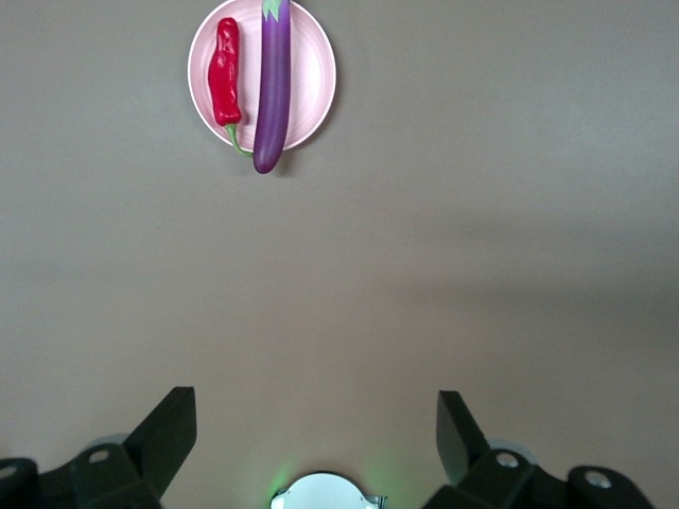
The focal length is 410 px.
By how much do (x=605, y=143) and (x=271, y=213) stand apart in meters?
0.475

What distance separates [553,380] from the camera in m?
0.639

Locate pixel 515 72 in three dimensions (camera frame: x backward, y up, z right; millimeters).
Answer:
(-544, 249, 230)

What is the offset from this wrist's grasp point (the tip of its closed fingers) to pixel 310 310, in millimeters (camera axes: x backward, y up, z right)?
(-471, -17, -40)

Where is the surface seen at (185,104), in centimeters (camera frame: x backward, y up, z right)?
(-57.9, 21.9, -22.3)

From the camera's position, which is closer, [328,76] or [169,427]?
[169,427]

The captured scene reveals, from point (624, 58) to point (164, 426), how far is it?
0.665 meters

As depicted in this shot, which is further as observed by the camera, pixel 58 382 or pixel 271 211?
pixel 58 382

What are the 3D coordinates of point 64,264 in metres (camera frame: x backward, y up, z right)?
(-0.643, -0.009, -0.440)

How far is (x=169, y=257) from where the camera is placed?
630mm

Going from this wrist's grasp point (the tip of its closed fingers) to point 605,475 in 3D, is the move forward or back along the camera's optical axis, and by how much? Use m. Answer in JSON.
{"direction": "back", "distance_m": 0.069}

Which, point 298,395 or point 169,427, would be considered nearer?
point 169,427

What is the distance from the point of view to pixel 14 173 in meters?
0.614

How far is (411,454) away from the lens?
0.684 m

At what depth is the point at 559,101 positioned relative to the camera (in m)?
0.548

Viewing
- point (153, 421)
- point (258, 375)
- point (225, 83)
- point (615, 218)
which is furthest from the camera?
point (258, 375)

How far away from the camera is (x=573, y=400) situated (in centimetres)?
64.4

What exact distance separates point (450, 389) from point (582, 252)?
28.6 centimetres

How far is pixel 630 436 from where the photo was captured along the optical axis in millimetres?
653

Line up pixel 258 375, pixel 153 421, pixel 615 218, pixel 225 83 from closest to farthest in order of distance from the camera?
pixel 153 421, pixel 225 83, pixel 615 218, pixel 258 375

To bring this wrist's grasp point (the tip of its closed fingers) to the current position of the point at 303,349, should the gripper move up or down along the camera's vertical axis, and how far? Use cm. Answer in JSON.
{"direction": "down", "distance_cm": 8.1}

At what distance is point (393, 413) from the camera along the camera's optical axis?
2.193ft

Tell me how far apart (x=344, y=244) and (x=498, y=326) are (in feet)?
0.870

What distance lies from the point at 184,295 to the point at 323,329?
0.736ft

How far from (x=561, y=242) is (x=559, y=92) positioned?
205 millimetres

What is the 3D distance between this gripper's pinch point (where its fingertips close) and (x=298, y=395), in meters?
0.535

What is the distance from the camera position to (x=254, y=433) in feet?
2.272
